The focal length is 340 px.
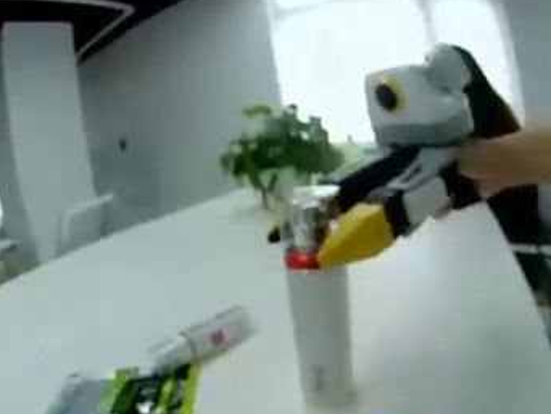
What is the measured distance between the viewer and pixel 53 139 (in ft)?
7.98

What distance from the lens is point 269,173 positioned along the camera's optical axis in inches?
41.06

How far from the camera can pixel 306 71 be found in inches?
94.74

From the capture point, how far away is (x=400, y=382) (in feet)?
0.83

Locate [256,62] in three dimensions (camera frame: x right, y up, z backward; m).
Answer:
(-0.134, 1.152, -2.547)

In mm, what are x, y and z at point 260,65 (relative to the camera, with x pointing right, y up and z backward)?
(-109, 1121, -2543)

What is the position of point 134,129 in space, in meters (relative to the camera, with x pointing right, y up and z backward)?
(-1.366, 0.810, -3.157)

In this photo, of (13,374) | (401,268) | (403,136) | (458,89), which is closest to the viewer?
(458,89)

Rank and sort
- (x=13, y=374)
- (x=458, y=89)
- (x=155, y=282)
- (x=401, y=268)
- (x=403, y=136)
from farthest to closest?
(x=155, y=282) → (x=401, y=268) → (x=13, y=374) → (x=403, y=136) → (x=458, y=89)

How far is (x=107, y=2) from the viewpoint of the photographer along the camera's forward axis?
2.50 metres

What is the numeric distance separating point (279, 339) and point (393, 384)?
0.463 ft

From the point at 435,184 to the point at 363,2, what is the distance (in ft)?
8.12

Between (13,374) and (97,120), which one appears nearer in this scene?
(13,374)

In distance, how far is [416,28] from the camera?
2.01m

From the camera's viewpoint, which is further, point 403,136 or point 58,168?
point 58,168

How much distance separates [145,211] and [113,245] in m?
2.46

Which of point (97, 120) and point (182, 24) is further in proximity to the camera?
point (97, 120)

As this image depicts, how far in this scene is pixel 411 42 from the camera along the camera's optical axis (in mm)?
2050

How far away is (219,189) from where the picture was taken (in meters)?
2.90

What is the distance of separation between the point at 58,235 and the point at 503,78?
8.519ft

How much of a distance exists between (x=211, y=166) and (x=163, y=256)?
86.65 inches

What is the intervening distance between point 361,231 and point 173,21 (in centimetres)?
327.6

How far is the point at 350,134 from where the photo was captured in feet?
7.78
